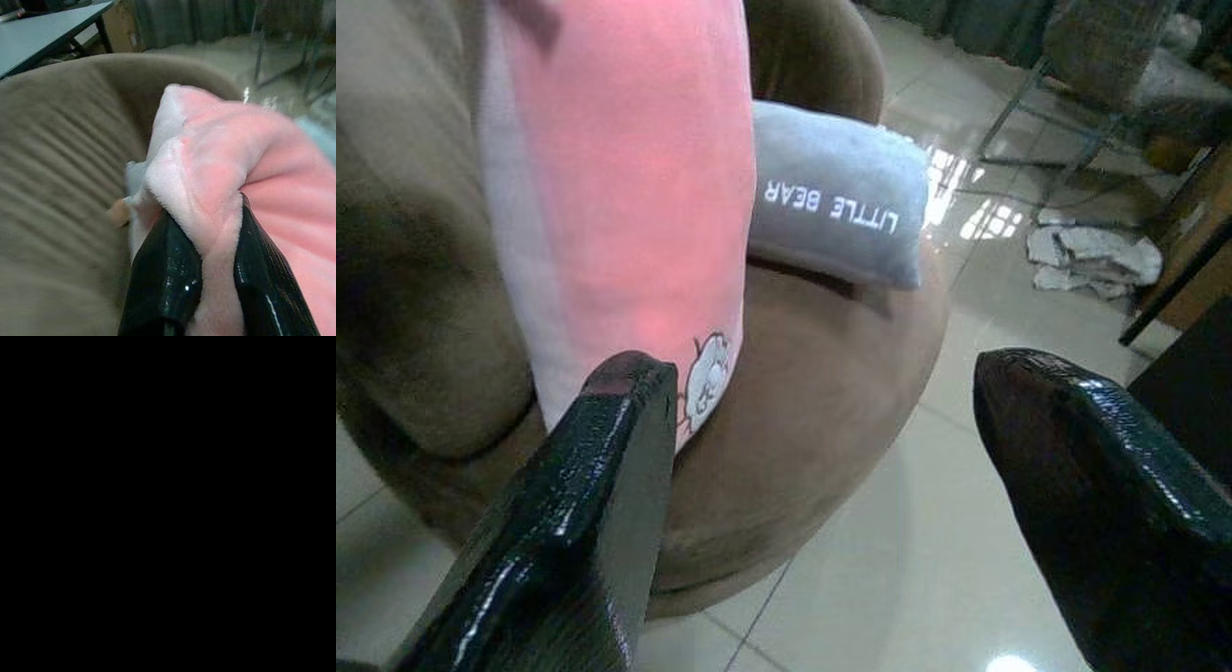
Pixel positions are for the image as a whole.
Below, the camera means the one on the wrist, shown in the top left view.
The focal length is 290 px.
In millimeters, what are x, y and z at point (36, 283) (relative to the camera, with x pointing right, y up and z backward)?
(-169, -148, -372)

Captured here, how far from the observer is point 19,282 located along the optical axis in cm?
35.7

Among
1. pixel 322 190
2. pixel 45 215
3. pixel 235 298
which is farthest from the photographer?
pixel 45 215

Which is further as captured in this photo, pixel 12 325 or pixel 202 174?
pixel 12 325

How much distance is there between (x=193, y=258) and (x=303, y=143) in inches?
3.87

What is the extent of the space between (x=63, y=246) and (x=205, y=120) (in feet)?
1.282

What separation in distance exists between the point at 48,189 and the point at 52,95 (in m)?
0.198

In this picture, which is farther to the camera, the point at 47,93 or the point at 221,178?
the point at 47,93

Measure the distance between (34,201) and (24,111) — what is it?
0.175 meters

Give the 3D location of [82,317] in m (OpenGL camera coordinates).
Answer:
(-0.115, -0.201, -0.388)

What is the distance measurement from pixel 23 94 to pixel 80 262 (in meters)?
0.320

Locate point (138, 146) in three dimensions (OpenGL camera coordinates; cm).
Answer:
(-6.4, 4.6, -62.8)

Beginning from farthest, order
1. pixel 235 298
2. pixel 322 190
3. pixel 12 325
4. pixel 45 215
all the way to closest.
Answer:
pixel 45 215, pixel 12 325, pixel 322 190, pixel 235 298

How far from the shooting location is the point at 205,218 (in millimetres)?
65

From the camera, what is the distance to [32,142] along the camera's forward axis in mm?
487

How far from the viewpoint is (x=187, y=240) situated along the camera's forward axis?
0.064 metres

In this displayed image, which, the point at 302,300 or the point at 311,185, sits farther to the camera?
the point at 311,185

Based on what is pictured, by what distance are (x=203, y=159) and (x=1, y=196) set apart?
416 millimetres

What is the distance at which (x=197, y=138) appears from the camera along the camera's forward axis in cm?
9.8

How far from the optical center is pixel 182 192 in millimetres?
69

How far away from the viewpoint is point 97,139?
0.567 metres

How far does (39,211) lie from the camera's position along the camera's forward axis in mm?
438

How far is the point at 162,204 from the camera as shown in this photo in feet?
0.241
